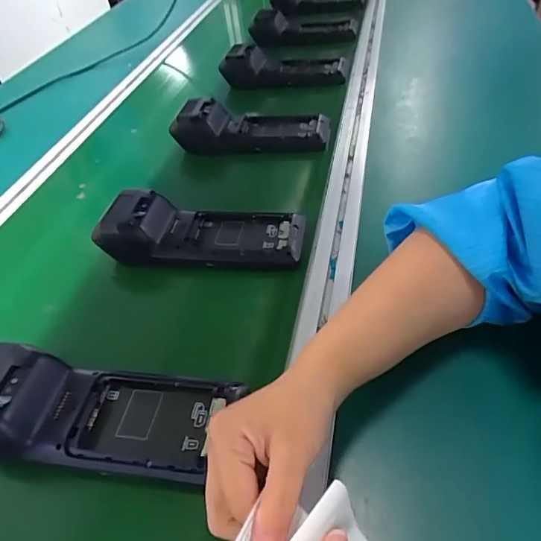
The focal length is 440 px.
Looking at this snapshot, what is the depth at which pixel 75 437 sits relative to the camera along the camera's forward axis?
1.078 ft

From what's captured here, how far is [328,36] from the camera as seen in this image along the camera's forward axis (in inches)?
34.45

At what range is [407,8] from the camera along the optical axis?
86.8 cm

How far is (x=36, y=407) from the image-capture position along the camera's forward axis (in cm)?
33.8

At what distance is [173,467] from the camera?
1.022 feet

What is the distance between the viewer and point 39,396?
0.34 meters

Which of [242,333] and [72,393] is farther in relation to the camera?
[242,333]

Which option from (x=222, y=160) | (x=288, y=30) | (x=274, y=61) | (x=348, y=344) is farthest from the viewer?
(x=288, y=30)

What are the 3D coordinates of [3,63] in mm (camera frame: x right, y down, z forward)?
(-1437, -1113, 2373)

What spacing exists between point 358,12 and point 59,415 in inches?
36.41

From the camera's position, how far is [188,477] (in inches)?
12.08

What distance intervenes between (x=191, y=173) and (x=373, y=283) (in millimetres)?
416

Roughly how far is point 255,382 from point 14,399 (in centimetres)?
25.4

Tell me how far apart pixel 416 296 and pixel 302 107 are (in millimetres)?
560

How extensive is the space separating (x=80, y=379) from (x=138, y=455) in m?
0.09

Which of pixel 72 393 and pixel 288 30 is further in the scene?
pixel 288 30

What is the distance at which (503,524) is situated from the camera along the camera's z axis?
0.28 metres

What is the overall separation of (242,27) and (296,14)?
20.47 inches

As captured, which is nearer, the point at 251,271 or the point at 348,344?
the point at 348,344

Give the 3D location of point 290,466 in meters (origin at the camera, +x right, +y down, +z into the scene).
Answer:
(0.011, 0.103, 0.232)

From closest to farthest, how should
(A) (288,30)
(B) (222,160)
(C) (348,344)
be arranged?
(C) (348,344)
(B) (222,160)
(A) (288,30)

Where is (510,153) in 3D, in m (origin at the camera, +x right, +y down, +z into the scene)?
(0.699, -0.340, 1.286)

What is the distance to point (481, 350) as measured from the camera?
1.170 ft
